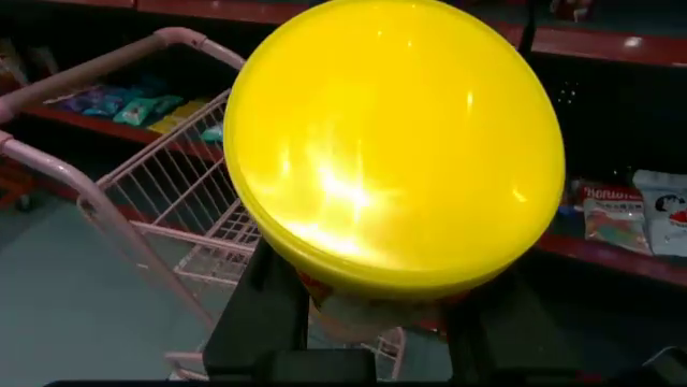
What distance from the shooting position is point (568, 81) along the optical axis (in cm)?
83.5

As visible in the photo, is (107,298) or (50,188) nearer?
(107,298)

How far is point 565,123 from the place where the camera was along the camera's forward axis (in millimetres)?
889

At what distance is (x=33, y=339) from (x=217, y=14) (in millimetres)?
1174

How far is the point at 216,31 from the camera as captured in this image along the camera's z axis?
1.055 metres

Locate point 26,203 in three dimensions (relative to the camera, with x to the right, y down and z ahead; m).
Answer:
(-1.372, 0.015, 1.464)

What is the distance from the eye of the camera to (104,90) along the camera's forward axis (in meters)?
1.201

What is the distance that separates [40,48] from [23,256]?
792 mm

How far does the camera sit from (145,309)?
115.8cm

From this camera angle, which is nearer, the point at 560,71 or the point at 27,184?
the point at 560,71

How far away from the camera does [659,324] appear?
3.537 ft

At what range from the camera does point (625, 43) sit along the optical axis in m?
0.510

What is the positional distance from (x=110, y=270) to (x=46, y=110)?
23.25 inches

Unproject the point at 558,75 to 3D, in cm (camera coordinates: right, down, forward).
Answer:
(51.6, -30.1, 83.4)

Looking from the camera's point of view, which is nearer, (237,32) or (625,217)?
(625,217)

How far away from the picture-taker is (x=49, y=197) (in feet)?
4.977

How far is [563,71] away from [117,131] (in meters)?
1.265

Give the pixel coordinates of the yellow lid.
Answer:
[392, 151]
